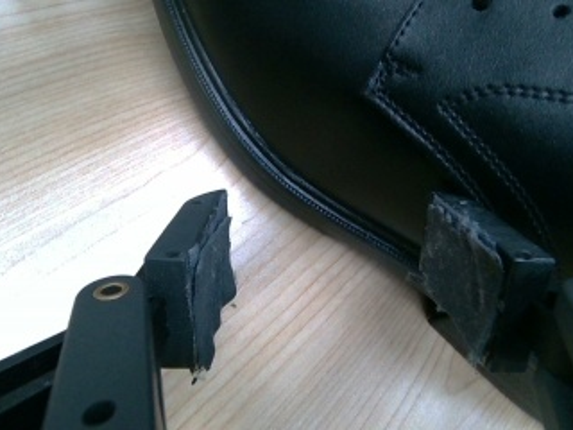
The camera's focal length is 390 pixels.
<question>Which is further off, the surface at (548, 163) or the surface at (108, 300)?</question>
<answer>the surface at (548, 163)</answer>
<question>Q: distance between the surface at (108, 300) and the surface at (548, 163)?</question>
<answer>10.0 cm</answer>
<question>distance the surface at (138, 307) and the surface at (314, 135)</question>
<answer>7.9 cm</answer>
